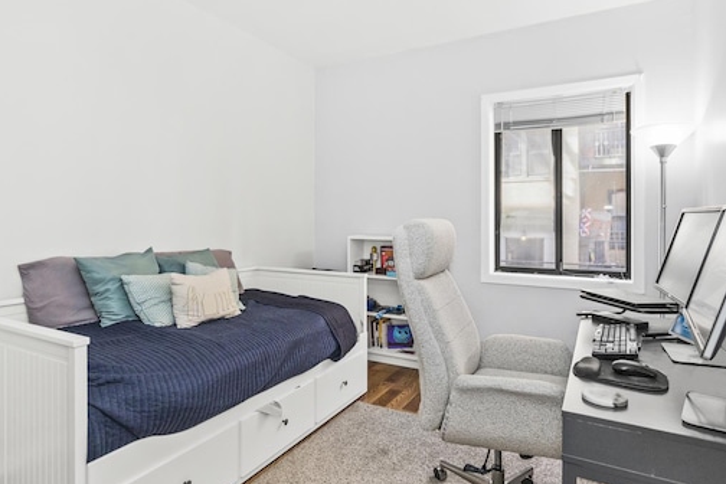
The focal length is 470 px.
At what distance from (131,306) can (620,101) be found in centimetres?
335

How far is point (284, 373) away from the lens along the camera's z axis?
2.27m

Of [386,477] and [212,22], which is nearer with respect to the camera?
[386,477]

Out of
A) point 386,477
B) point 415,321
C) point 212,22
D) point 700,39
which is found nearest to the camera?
point 415,321

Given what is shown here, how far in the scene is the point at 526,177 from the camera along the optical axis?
12.1 ft

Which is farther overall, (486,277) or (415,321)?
(486,277)

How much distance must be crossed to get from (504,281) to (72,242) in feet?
9.11

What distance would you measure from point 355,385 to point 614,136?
2.53 metres

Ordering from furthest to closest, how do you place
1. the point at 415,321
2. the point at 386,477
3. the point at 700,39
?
the point at 700,39 → the point at 386,477 → the point at 415,321

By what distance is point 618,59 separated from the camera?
3.08 metres

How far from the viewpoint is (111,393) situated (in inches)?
62.6

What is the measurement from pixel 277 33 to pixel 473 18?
4.74ft

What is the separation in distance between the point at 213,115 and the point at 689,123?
3.03 meters

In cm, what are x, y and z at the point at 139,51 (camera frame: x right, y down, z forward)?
(-134, -114, 273)

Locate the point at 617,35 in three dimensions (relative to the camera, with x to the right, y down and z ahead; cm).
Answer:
(169, -138, 307)

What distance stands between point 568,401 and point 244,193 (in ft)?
9.45

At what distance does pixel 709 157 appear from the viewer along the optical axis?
246 centimetres

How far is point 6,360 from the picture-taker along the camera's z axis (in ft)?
5.45

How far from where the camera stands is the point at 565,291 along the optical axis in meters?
3.28

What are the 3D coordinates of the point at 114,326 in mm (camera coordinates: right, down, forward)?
(-1206, 405, 2272)

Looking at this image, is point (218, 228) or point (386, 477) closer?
point (386, 477)

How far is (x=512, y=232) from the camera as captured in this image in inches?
146

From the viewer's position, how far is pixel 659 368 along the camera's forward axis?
1.41 meters
